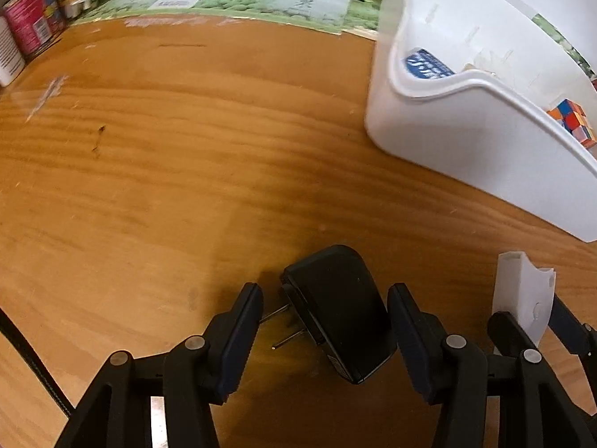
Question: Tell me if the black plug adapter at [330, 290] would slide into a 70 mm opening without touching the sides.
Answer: yep

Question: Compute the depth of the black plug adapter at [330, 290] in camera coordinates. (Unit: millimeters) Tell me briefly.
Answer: Somewhere near 107 mm.

